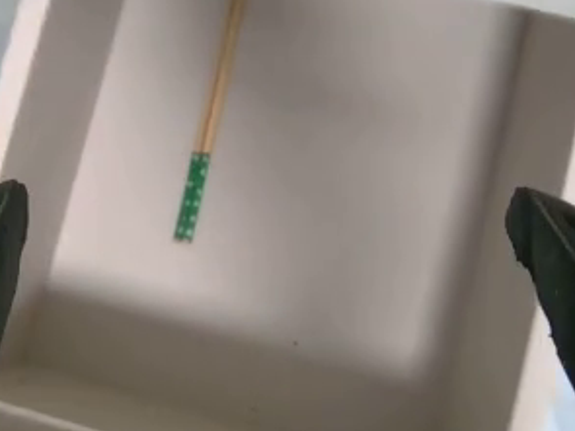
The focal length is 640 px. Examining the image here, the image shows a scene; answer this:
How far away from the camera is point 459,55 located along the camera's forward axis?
20.69 inches

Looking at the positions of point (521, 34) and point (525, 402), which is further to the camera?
point (521, 34)

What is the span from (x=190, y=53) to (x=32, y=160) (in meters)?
0.167

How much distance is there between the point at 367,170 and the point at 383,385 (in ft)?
0.551

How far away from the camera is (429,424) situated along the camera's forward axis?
0.488 metres

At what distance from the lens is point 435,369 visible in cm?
49.6

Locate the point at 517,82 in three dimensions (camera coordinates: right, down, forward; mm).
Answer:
(171, -99, 495)

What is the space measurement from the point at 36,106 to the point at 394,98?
0.909 ft

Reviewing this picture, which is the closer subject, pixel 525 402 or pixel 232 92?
pixel 525 402

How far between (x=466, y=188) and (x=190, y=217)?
0.220 metres

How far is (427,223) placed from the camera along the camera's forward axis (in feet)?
1.689

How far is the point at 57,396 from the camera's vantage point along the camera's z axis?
1.374ft

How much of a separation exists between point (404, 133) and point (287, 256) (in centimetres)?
13.6

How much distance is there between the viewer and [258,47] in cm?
52.6

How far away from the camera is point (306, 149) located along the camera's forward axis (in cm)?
52.0

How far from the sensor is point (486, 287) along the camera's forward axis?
453 millimetres

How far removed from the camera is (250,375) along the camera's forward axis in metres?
0.499

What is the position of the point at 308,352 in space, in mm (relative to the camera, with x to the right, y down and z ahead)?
(16, 106, 501)

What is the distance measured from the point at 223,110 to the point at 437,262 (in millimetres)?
209

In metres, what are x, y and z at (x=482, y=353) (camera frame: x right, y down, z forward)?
(0.128, 0.091, 0.434)
